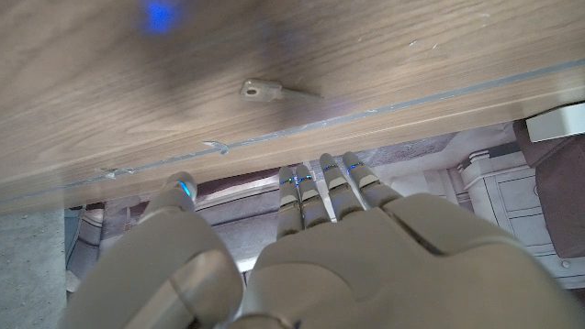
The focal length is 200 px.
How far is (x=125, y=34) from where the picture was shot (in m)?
0.08

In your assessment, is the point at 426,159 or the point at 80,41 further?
the point at 426,159

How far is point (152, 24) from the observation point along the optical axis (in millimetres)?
79

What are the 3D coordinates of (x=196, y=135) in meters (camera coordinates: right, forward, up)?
(-0.093, 0.198, 0.026)

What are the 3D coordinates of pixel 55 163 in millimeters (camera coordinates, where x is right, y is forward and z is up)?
(-251, 211, 1)

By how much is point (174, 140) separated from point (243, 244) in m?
0.37

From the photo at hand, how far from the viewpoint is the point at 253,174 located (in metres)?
0.53

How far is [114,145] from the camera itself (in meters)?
0.19

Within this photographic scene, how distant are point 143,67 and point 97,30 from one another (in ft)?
0.07

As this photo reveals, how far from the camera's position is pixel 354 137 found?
0.33m

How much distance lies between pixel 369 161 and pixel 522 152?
299 millimetres

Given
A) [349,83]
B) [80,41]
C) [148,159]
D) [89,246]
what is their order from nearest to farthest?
[80,41]
[349,83]
[148,159]
[89,246]

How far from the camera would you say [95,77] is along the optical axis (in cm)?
10.0

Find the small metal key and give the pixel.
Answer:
(271, 90)

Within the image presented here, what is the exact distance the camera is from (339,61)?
4.82 inches

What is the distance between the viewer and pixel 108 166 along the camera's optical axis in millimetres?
253

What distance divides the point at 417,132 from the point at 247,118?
0.33 metres

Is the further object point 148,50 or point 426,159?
point 426,159
